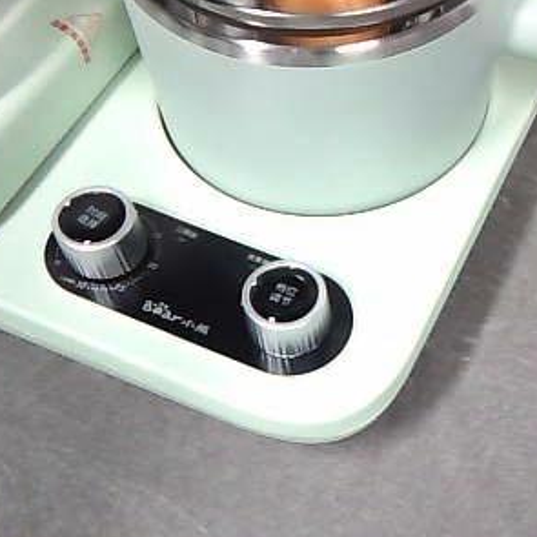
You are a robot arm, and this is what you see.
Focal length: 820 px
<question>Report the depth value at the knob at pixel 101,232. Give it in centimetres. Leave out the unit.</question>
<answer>32.4</answer>
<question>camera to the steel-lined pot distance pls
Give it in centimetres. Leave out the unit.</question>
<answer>31.1</answer>
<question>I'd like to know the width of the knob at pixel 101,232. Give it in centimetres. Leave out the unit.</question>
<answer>3.2</answer>
